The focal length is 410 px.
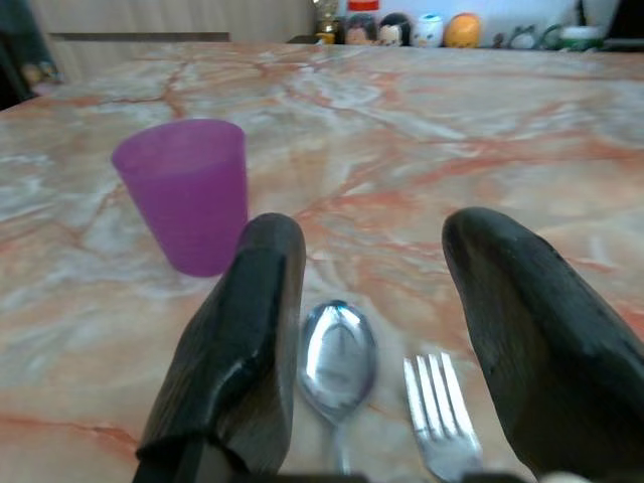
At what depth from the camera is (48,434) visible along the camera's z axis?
7.08 inches

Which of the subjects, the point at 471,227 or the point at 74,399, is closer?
the point at 471,227

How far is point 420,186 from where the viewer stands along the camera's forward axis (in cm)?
33.1

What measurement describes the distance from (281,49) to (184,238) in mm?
623

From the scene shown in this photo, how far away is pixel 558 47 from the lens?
114.8cm

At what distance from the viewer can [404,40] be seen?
127.6cm

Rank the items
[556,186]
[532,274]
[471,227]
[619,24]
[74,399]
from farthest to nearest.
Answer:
[619,24] → [556,186] → [74,399] → [471,227] → [532,274]

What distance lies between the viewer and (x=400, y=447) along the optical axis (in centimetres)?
16.7

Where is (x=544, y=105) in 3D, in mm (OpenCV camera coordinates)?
(262, -153, 465)

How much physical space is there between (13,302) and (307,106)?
0.364 meters

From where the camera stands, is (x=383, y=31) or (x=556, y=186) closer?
(x=556, y=186)

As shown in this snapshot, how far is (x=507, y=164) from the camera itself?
0.354 m

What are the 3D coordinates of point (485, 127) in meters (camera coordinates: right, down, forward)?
(0.174, -0.115, 0.421)

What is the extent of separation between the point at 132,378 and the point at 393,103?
417mm

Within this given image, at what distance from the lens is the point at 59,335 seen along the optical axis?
0.739 ft

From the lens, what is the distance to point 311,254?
27.0 centimetres

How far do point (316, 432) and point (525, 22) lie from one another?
139.7cm

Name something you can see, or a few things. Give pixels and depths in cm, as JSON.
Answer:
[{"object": "fork", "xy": [439, 414], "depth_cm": 17.8}, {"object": "cup", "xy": [186, 191], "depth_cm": 20.7}, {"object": "spoon bowl", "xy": [340, 354], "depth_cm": 19.6}]
